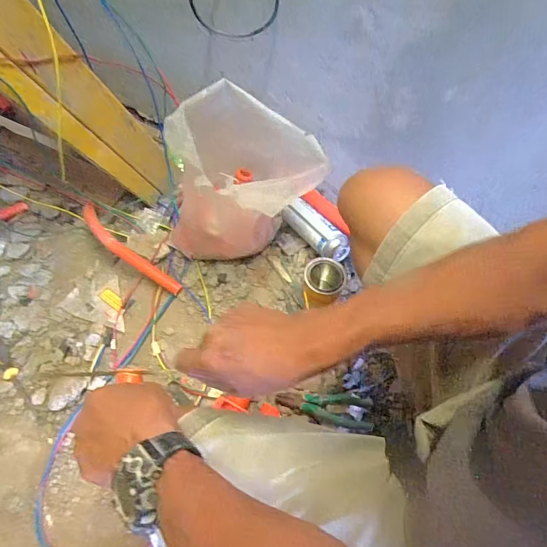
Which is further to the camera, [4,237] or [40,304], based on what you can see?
[4,237]

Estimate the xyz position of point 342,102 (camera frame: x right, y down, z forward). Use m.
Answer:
(0.126, -0.314, 0.728)

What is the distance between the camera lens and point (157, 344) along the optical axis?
0.799 metres

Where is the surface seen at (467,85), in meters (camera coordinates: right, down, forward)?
(0.290, -0.281, 0.593)

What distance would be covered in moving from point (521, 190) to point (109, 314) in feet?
2.593

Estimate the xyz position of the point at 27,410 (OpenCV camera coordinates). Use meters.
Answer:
(-0.450, 0.250, 0.725)

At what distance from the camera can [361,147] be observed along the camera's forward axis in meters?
0.760

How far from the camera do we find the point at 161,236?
93.0 centimetres

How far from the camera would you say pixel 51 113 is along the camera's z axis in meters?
0.668

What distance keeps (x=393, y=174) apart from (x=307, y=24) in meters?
0.328

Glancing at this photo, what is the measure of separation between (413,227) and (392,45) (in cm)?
32.3

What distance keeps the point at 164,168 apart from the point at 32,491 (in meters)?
0.704

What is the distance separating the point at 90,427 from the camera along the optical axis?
0.364 m

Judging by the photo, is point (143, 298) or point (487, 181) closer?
point (487, 181)

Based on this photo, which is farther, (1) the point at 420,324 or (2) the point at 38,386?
(2) the point at 38,386

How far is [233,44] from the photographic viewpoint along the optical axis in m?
0.778

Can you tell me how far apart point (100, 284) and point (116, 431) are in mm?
588

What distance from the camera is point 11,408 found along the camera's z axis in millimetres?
724

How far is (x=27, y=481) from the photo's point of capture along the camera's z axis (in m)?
0.649

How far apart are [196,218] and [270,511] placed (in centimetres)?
59.0

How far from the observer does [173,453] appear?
0.305 metres

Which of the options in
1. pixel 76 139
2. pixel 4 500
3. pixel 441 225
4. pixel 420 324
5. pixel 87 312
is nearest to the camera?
pixel 420 324

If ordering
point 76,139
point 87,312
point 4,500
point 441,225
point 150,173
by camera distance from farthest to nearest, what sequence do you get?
point 150,173 > point 87,312 > point 76,139 > point 4,500 > point 441,225
